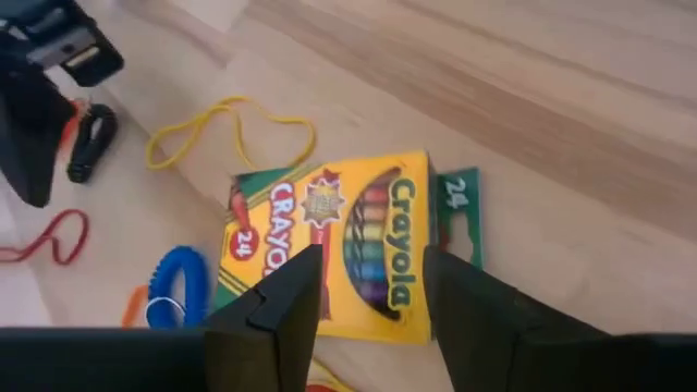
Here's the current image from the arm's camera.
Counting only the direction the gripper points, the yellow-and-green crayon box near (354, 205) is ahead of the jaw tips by 3.7 centimetres.
